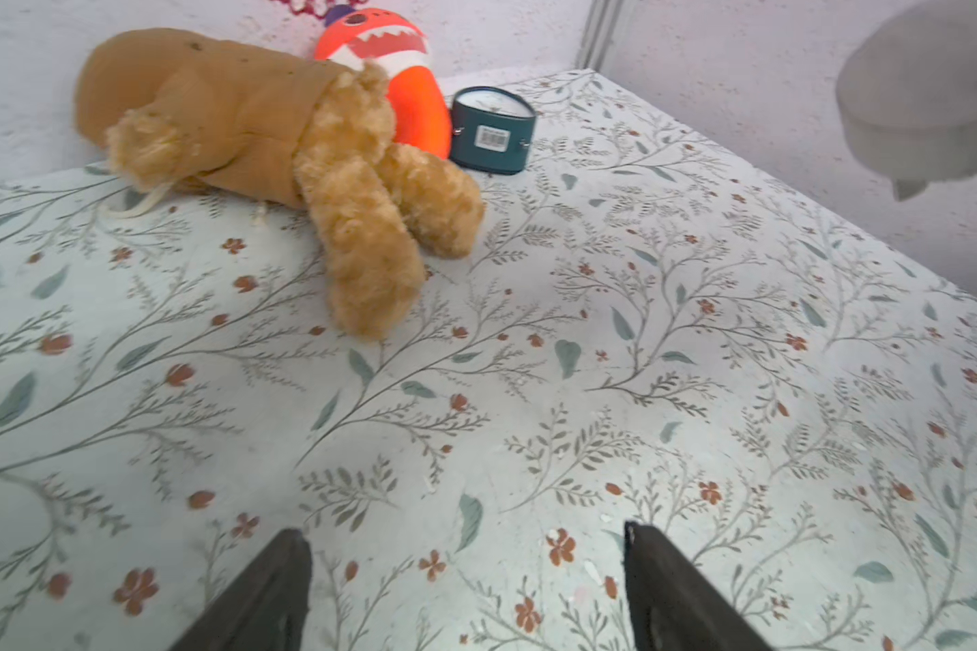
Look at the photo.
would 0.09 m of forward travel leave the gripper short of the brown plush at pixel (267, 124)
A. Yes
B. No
A
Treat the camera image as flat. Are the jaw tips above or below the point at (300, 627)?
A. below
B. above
B
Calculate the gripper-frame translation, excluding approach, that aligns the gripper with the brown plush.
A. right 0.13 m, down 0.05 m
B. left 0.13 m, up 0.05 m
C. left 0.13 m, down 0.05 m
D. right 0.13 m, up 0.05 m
B
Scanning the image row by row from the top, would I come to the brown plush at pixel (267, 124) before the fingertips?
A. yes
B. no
A
